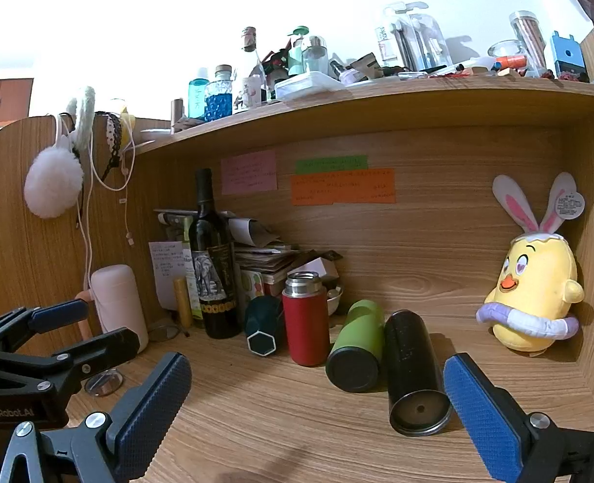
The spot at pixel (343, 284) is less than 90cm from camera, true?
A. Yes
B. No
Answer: A
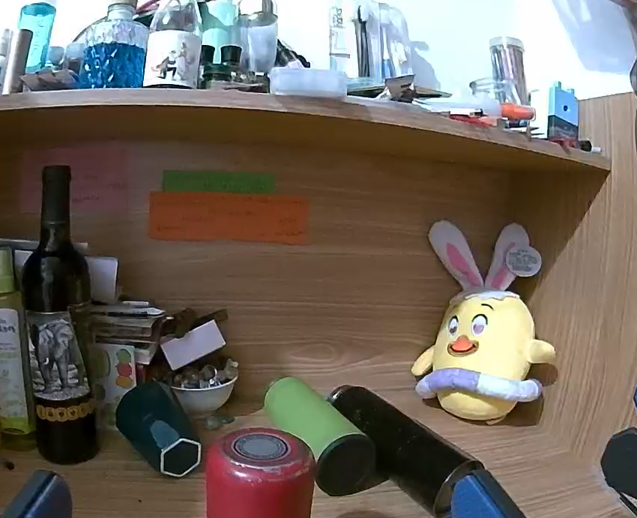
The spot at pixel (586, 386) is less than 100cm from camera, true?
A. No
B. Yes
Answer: B
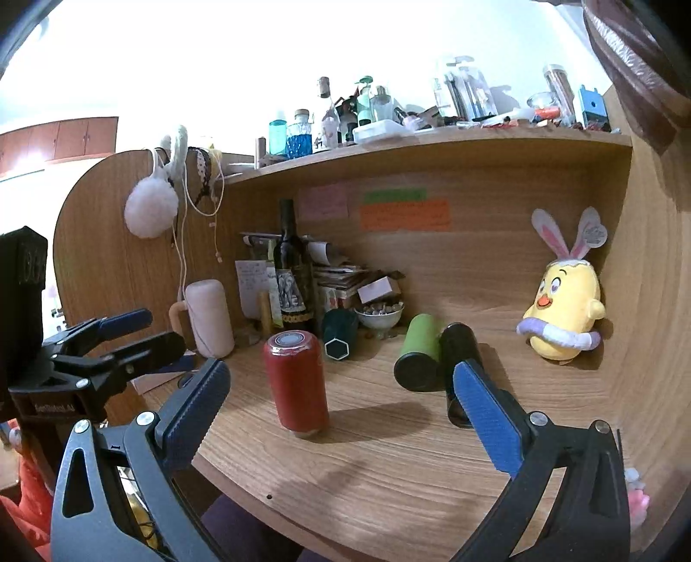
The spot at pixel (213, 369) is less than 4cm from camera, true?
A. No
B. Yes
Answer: A
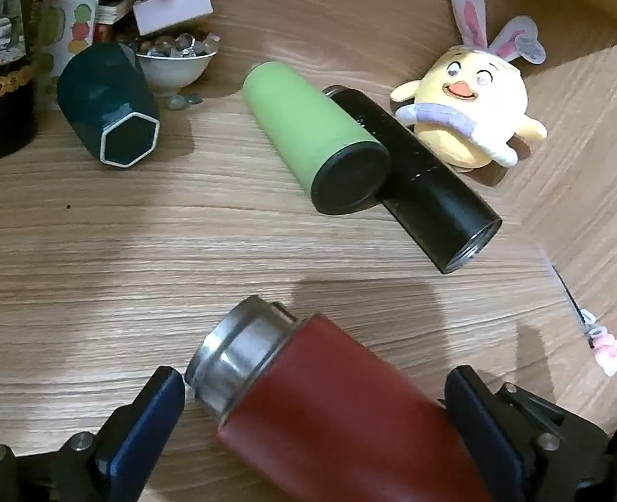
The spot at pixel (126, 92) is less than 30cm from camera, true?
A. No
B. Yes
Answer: B
